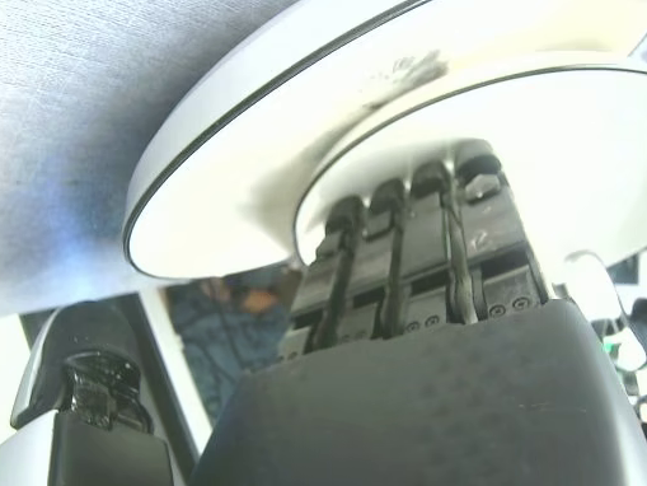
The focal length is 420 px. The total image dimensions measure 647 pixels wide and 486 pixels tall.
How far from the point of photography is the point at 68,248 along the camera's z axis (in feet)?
0.578

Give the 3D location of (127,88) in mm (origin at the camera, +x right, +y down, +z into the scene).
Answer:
(-48, -38, 105)

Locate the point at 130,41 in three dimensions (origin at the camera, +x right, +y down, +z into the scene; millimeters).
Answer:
(-42, -44, 93)

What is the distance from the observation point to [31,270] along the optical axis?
0.179 m

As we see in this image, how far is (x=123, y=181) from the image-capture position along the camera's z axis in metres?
0.144

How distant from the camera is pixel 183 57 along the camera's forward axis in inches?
4.10

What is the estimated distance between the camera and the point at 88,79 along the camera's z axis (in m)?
0.097

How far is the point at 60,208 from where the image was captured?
143 mm

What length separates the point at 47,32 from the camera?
3.24 inches

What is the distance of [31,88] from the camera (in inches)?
3.64

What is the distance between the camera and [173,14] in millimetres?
91

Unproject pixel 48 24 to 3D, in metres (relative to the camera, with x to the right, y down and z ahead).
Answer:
(-0.052, -0.041, 0.081)
